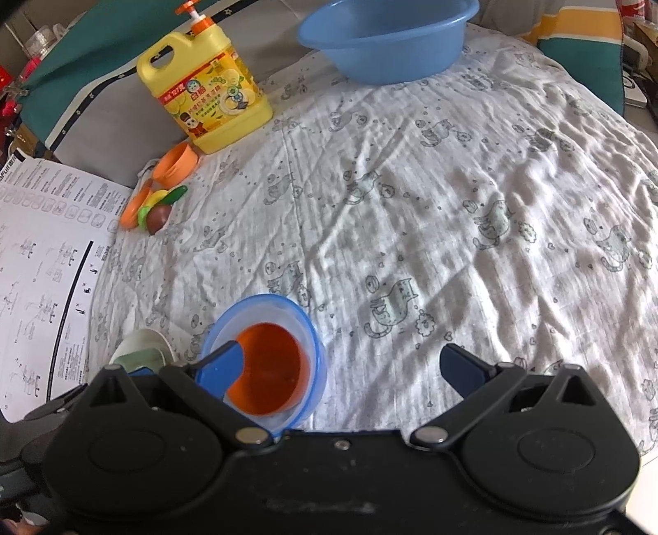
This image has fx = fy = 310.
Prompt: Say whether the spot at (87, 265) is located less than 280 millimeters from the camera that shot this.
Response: No

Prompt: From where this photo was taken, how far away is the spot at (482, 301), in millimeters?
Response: 191 millimeters

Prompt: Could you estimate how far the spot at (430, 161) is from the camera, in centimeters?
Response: 27.3 centimeters

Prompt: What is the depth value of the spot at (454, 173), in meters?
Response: 0.255 meters

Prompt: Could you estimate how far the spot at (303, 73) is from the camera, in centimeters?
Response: 45.3 centimeters

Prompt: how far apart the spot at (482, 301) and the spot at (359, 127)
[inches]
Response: 10.1 inches

